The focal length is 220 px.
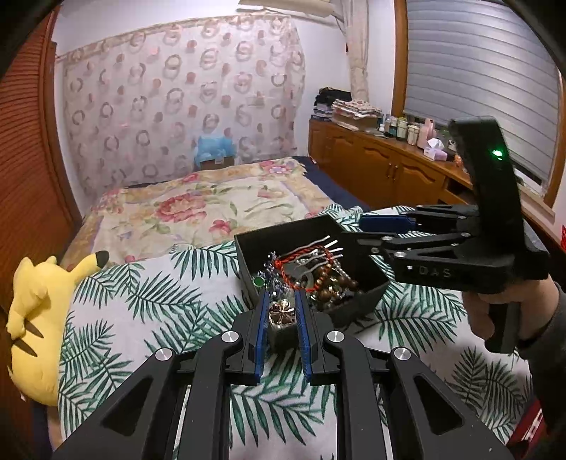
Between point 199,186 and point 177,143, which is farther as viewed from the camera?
point 177,143

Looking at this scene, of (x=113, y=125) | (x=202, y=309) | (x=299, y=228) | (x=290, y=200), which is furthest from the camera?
(x=113, y=125)

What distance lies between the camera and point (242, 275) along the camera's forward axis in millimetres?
265

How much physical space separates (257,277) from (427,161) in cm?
128.1

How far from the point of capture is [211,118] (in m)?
1.659

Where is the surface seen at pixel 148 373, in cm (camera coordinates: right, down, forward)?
(-4.6, 4.5, 5.4)

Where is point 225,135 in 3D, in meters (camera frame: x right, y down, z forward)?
(-0.533, -0.974, 1.800)

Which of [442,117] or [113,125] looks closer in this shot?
[442,117]

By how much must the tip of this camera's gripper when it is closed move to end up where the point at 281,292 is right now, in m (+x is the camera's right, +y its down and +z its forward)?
(-0.001, 0.019, 0.093)

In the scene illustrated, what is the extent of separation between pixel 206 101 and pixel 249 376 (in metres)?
2.058

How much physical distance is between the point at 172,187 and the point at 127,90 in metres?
1.144

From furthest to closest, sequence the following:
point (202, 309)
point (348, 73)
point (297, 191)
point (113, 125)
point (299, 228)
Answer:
point (348, 73) → point (113, 125) → point (297, 191) → point (299, 228) → point (202, 309)

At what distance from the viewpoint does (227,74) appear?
1.454 metres

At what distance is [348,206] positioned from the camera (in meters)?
1.001

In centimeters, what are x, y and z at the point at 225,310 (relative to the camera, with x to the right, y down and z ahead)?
(-6.5, 7.8, 23.2)

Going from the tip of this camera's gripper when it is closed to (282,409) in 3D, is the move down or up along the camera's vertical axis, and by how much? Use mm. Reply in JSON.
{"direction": "down", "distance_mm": 115}

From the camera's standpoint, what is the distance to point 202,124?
1655mm

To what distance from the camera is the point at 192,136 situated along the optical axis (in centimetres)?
167.5

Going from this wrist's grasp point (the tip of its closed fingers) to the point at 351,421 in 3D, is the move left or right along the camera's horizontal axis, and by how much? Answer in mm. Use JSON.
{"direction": "right", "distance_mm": 18}

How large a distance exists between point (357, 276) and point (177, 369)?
224 millimetres

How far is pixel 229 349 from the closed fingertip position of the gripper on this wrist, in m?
0.061

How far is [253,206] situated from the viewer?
0.983 meters

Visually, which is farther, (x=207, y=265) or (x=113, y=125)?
(x=113, y=125)

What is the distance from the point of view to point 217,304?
0.237 m

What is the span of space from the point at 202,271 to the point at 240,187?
0.925 metres

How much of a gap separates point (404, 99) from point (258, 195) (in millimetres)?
1587

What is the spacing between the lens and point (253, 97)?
1.665m
